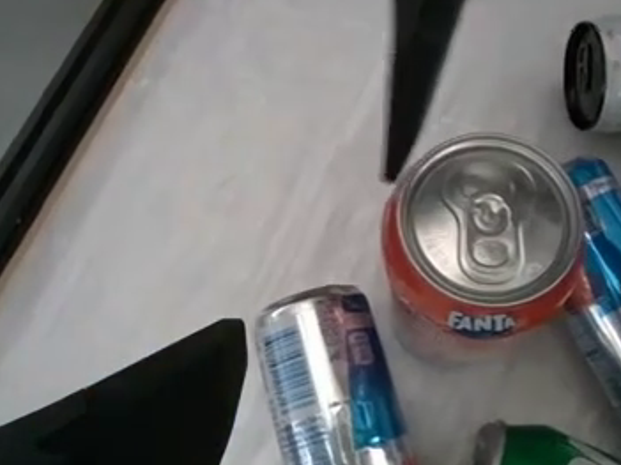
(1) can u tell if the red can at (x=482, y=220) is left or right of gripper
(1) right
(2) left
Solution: (1) right
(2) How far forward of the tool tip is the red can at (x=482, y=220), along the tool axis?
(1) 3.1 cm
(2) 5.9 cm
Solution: (2) 5.9 cm
